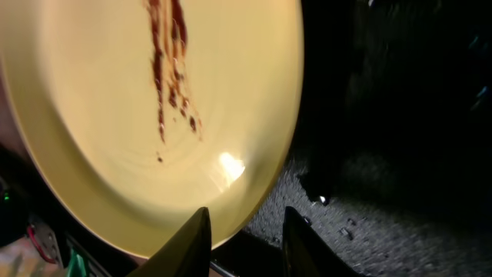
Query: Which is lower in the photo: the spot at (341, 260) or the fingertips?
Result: In the photo, the spot at (341, 260) appears lower than the fingertips.
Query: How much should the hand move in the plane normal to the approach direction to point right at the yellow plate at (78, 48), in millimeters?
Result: Go 102 mm left and 58 mm up.
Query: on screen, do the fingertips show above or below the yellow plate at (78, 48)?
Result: In the 2D image, the fingertips are below the yellow plate at (78, 48).
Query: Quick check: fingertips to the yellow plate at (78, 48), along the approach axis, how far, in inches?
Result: That'd be 3.5 in.
